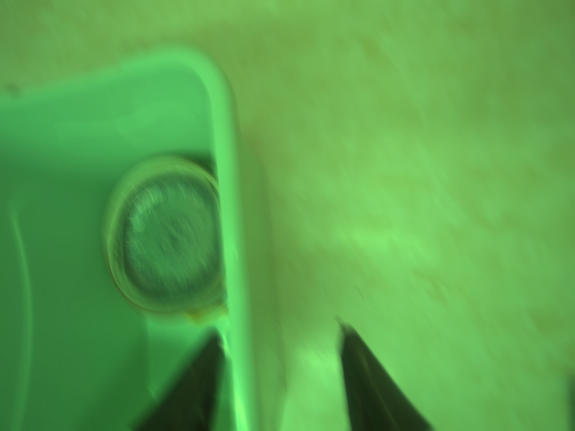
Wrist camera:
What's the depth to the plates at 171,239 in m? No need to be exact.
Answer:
Measured from the camera, the plates at 171,239 is 0.31 metres away.
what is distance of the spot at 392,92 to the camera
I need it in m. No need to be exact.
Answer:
The camera is separated from the spot at 392,92 by 0.32 metres.
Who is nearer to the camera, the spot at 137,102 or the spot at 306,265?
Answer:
Of the two, the spot at 137,102 and the spot at 306,265, the one nearest the camera is the spot at 137,102.
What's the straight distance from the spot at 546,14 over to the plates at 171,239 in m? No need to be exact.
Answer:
The distance separating the spot at 546,14 and the plates at 171,239 is roughly 0.53 metres.
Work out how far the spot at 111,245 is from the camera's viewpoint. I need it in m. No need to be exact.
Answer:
The depth of the spot at 111,245 is 0.29 metres.
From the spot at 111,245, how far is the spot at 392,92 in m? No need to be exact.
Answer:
In the real scene, the spot at 111,245 and the spot at 392,92 are separated by 0.40 metres, point to point.
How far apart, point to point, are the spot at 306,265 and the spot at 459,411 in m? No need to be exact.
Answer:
The Euclidean distance from the spot at 306,265 to the spot at 459,411 measures 0.23 metres.
